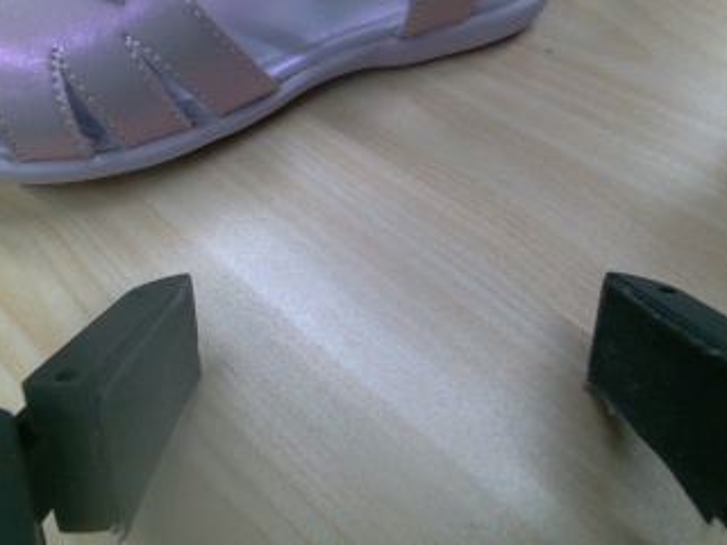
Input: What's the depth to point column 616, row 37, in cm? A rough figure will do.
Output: It's about 15 centimeters away.
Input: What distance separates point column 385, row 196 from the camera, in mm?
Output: Its depth is about 123 millimeters.
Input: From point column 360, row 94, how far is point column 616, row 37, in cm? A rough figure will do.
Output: Around 8 centimeters.
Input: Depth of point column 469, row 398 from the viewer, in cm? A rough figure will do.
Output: Point column 469, row 398 sits about 10 centimeters away.
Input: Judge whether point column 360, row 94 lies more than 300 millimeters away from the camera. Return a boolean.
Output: false
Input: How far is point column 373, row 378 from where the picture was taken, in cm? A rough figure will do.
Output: It's 10 centimeters away.
